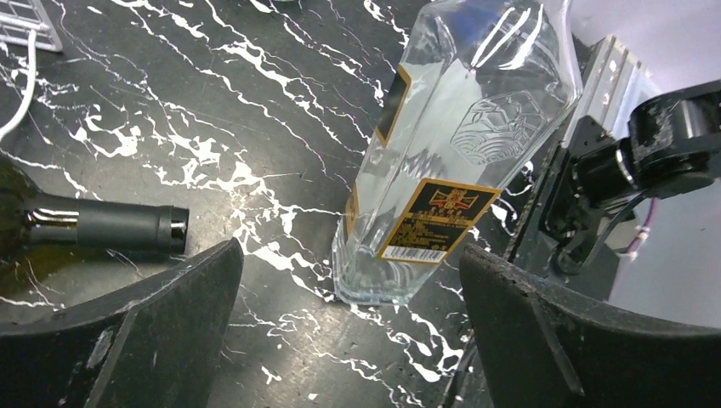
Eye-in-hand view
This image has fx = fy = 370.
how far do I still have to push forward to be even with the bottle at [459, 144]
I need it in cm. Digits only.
4.4
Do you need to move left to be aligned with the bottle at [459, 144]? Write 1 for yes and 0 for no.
0
